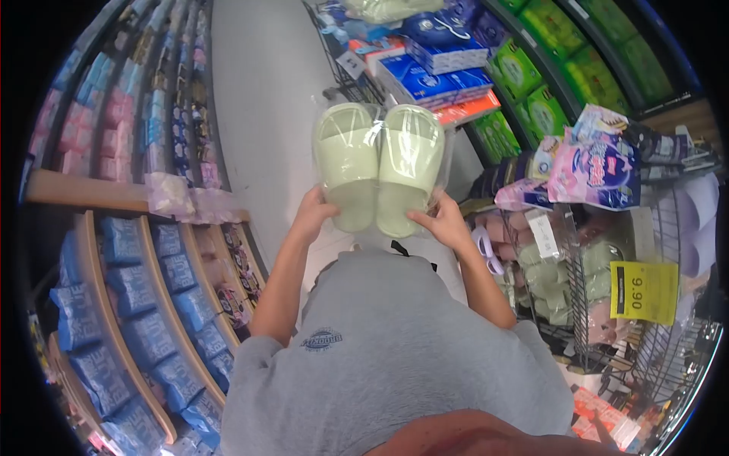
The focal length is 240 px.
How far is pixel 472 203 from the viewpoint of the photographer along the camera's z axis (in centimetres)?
106.1

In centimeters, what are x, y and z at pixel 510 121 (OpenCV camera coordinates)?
(82.3, -71.2, 112.7)

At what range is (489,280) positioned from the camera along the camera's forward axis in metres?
0.399

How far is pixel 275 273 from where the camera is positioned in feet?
1.263

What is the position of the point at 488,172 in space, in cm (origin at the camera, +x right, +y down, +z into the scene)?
(60.4, -35.7, 112.1)

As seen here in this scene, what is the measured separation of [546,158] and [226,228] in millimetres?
1517

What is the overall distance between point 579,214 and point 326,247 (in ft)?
4.289

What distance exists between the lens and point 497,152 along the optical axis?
1.278 meters

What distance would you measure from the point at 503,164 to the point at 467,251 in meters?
0.775

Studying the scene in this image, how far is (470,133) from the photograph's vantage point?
56.97 inches

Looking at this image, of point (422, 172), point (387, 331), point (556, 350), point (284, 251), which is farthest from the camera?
point (556, 350)

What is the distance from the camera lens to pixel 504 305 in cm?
39.9

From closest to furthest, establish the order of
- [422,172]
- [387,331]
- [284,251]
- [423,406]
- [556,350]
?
1. [423,406]
2. [387,331]
3. [422,172]
4. [284,251]
5. [556,350]

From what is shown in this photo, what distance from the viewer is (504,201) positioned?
24.96 inches

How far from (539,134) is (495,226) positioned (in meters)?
0.569

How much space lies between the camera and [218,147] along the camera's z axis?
1.319 m

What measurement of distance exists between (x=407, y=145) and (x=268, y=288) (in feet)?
1.090

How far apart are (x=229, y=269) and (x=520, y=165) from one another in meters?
1.421

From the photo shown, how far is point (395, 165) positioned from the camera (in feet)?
1.107

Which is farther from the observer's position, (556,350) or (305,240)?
(556,350)

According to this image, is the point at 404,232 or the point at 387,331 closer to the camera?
the point at 387,331

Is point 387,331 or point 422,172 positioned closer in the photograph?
point 387,331

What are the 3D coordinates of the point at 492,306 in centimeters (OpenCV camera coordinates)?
(21.8, 12.5, 38.6)
